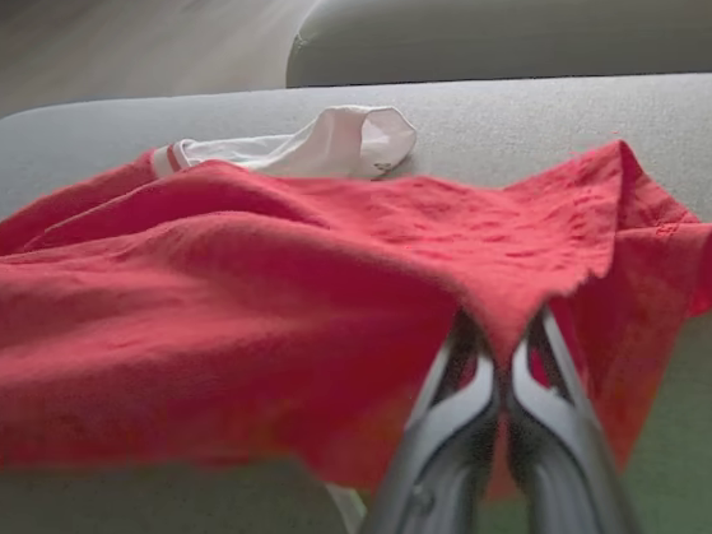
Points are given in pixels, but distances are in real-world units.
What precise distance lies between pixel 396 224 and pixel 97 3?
92.71 inches

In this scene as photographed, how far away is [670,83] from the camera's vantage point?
313 millimetres

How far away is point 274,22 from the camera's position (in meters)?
1.69

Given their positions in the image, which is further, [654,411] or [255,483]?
[255,483]

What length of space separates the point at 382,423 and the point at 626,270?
79 mm

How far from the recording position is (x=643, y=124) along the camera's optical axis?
0.29 meters

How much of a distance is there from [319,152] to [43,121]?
346 millimetres

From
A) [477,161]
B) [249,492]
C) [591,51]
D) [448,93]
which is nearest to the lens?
[249,492]

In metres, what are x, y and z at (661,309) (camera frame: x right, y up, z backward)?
(0.084, -0.012, -0.163)

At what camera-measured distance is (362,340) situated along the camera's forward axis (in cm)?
17.0

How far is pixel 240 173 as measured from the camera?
10.04 inches

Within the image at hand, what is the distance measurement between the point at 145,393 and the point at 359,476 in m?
0.06

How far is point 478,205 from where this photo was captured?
21.5cm

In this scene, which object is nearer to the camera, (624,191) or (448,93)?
(624,191)

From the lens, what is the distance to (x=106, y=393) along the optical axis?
0.632 feet

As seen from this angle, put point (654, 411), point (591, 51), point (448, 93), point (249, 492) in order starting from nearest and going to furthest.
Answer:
1. point (654, 411)
2. point (249, 492)
3. point (448, 93)
4. point (591, 51)

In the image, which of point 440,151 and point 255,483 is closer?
point 255,483

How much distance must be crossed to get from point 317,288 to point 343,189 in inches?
2.68

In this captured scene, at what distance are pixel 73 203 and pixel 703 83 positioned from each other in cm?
31.6

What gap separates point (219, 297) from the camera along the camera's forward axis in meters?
0.20

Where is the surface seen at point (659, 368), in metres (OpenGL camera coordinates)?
(0.082, -0.028, -0.160)

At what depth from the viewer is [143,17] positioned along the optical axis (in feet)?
6.62

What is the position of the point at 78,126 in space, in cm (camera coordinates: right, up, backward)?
(-20.3, 10.5, -52.0)
